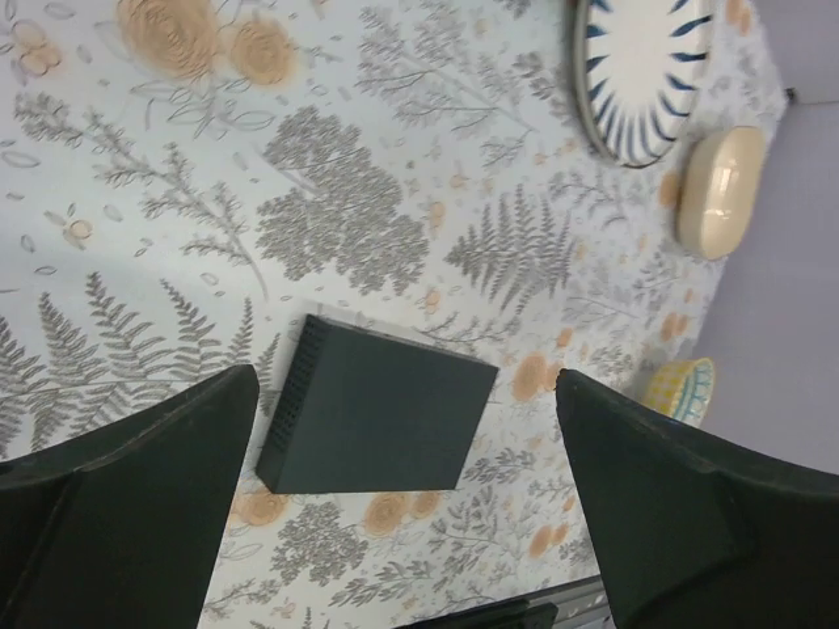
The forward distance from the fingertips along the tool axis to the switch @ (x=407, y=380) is 9.7cm.
